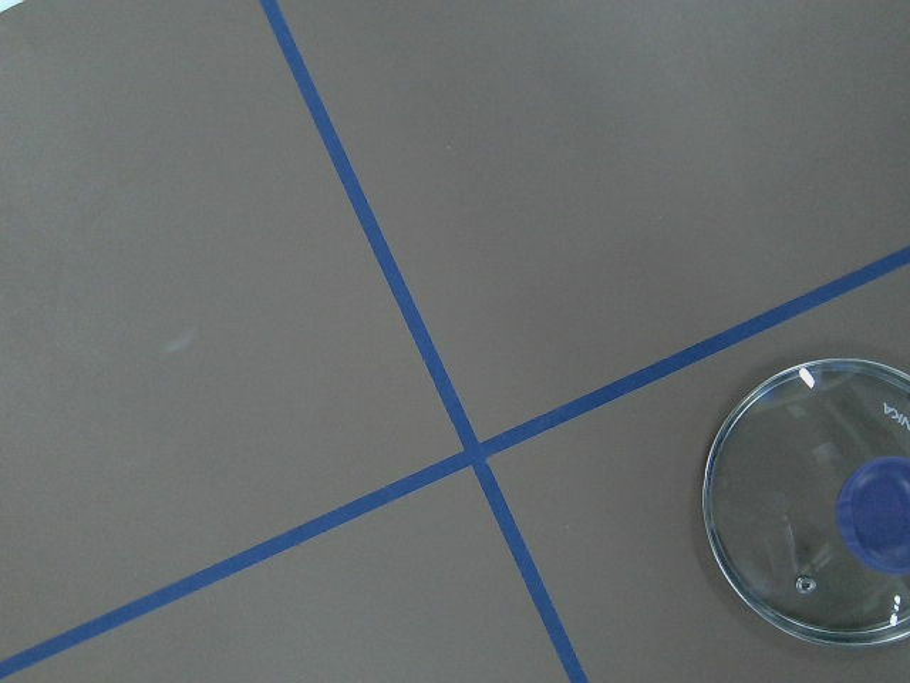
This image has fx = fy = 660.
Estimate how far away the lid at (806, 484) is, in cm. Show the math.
True span: about 16.9 cm
Edges: (806, 363), (806, 639)
Apparent span = 639 - 363 = 276 px
Distance from the camera = focal length * true span / apparent span = 660 * 16.9 / 276 = 40.4 cm
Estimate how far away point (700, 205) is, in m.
0.424
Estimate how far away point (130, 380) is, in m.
0.426
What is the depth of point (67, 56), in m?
0.440
